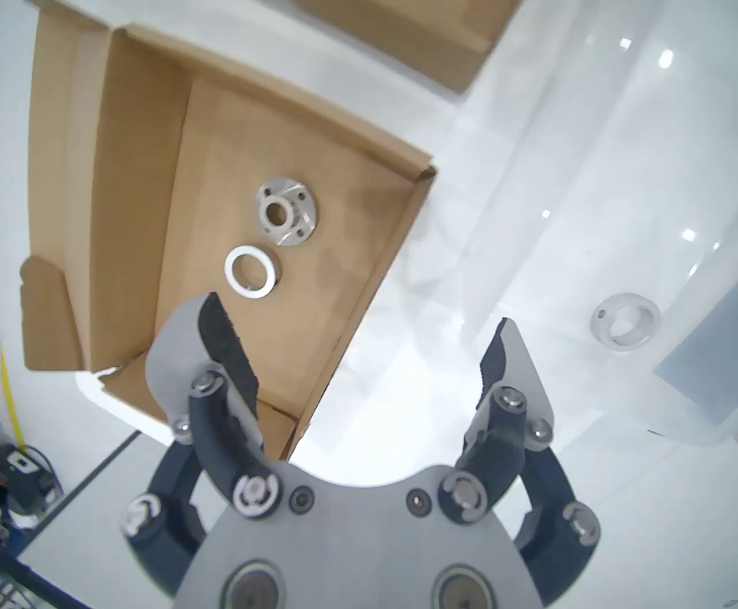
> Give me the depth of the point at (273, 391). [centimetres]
About 31.8 cm.
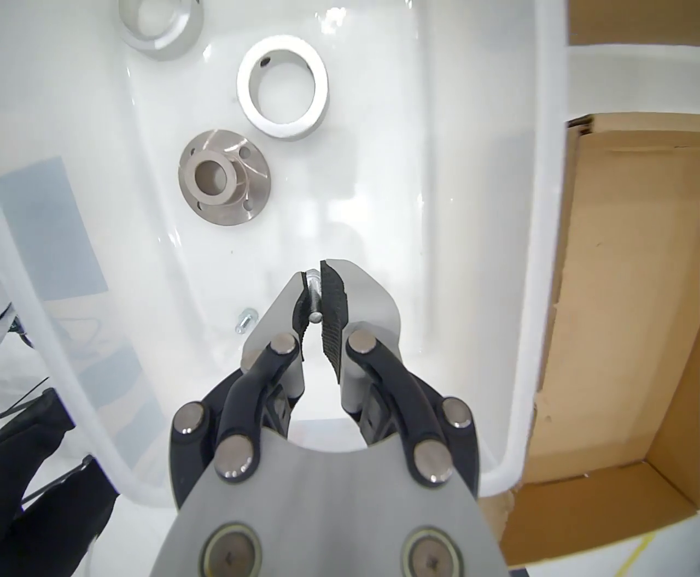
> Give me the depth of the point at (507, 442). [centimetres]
About 10.8 cm.
